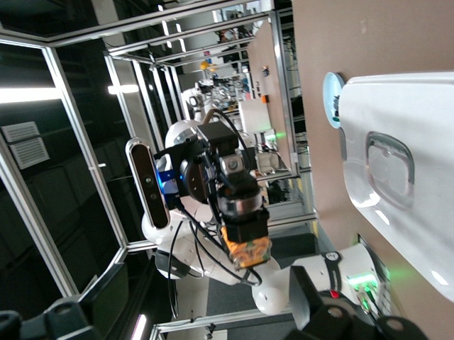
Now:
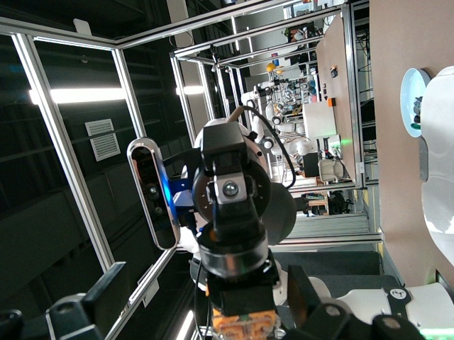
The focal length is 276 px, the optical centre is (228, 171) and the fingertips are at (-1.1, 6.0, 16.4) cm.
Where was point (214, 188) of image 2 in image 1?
[220, 165]
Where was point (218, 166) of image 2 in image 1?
[220, 150]
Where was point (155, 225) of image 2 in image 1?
[150, 209]
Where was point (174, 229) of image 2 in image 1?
[166, 211]
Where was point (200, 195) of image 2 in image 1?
[190, 179]
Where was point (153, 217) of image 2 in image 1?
[149, 203]
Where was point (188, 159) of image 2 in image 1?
[174, 152]
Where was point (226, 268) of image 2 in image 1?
[240, 209]
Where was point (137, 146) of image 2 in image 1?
[135, 145]
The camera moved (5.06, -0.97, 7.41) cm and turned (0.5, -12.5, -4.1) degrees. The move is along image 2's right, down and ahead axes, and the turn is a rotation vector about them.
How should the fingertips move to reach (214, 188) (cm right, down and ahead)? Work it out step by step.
Match in image 1: (220, 165)
Lens distortion: small
Without the rotation = (220, 165) rotated by (-0.5, 12.5, 4.1) degrees = (281, 169)
Disparity in x = 281 - 214 = 67 px
Pixels from centre = 281 - 228 = 53 px
Depth = (focal length · move right - pixels from centre · move ahead) / disparity = (276 · 5.06 - 53 · 7.41) / 67 = (1396.56 - 392.73) / 67 = 1003.83 / 67 = 15.0 cm
Right of the camera = (x - centre x) · depth / focal length = (214 - 228) · 15.0 / 276 = -0.8 cm
Down from the camera = (y - centre y) · depth / focal length = (188 - 171) · 15.0 / 276 = 0.9 cm
Offset = (right, down, depth) - fingertips = (-0.8, 0.9, 15.0) - (-1.1, 6.0, 16.4) = (0.3, -5.1, -1.4) cm
Between the fingers? no
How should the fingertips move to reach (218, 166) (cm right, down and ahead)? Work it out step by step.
Match in image 1: (220, 150)
Lens distortion: small
Without the rotation = (220, 150) rotated by (-0.5, 12.5, 4.1) degrees = (282, 154)
Disparity in x = 282 - 218 = 64 px
Pixels from centre = 282 - 228 = 54 px
Depth = (focal length · move right - pixels from centre · move ahead) / disparity = (276 · 5.06 - 54 · 7.41) / 64 = (1396.56 - 400.14) / 64 = 996.42 / 64 = 15.6 cm
Right of the camera = (x - centre x) · depth / focal length = (218 - 228) · 15.6 / 276 = -0.6 cm
Down from the camera = (y - centre y) · depth / focal length = (166 - 171) · 15.6 / 276 = -0.3 cm
Offset = (right, down, depth) - fingertips = (-0.6, -0.3, 15.6) - (-1.1, 6.0, 16.4) = (0.5, -6.3, -0.8) cm
Between the fingers? no
